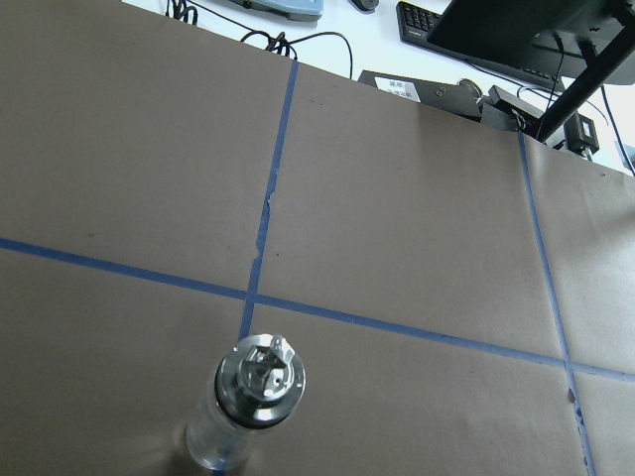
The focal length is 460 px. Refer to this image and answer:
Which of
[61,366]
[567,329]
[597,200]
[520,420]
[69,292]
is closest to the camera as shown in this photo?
[61,366]

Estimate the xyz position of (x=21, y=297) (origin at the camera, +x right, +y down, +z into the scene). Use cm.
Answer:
(-26.1, 5.4, 40.1)

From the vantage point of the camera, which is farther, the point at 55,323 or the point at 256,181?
the point at 256,181

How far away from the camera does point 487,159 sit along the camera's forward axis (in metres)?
0.733

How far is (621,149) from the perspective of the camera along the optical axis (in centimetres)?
109.1

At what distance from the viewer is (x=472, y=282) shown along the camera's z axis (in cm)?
58.7

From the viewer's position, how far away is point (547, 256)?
661 mm

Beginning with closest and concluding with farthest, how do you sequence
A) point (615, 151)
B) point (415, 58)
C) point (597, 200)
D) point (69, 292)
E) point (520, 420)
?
point (69, 292) → point (520, 420) → point (597, 200) → point (415, 58) → point (615, 151)

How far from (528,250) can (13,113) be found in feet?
2.185

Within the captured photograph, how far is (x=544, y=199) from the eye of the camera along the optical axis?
2.388ft

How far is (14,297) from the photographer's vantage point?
400 mm

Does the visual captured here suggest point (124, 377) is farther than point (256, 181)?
No

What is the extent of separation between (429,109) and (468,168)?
0.400 ft

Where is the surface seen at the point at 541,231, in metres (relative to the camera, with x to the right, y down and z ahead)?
(0.333, -0.007, 0.686)

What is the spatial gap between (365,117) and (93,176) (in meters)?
0.385

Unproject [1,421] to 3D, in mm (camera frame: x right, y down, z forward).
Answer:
(-245, 143, 351)

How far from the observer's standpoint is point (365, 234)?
0.570m

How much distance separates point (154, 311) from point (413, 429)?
0.279 m

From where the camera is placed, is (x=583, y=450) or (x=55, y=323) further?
(x=583, y=450)

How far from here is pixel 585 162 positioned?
0.827 metres

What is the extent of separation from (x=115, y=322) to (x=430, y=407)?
0.323m

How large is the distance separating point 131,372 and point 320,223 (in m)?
0.264

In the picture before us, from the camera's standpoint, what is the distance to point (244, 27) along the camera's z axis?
0.855m
